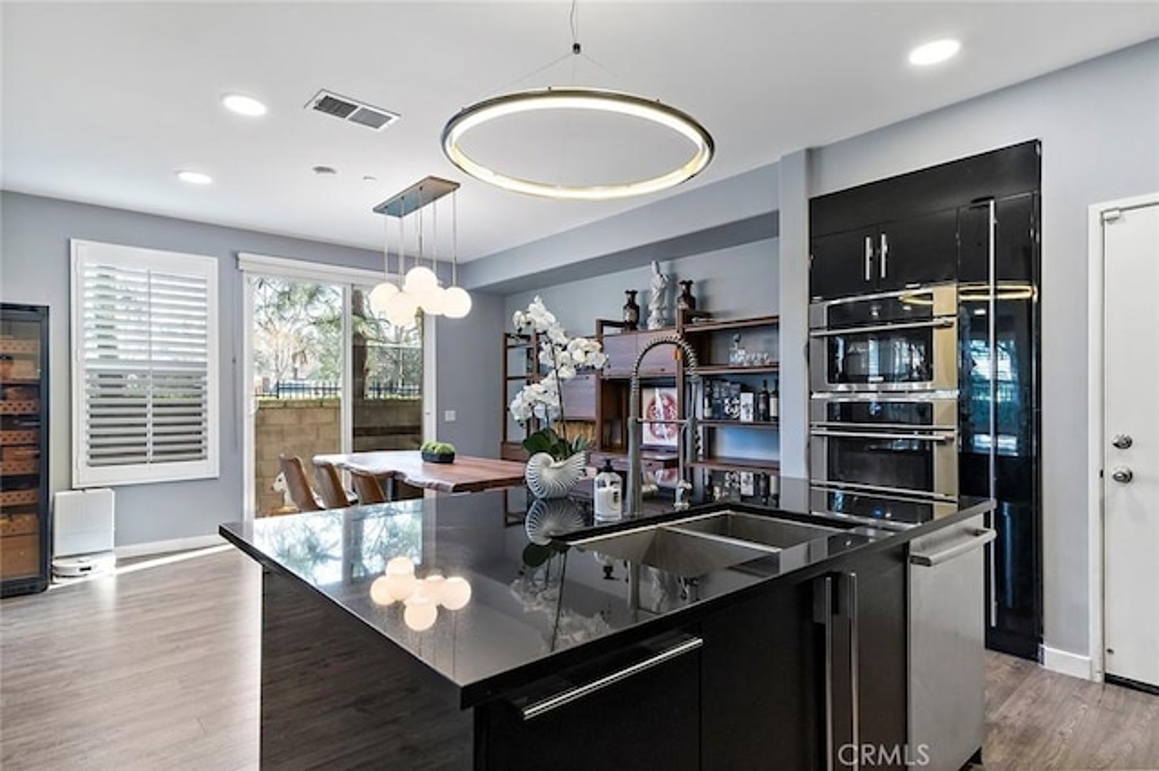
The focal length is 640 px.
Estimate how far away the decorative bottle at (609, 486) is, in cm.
198.8
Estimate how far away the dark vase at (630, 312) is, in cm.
576.2
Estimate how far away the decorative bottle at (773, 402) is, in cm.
461.3
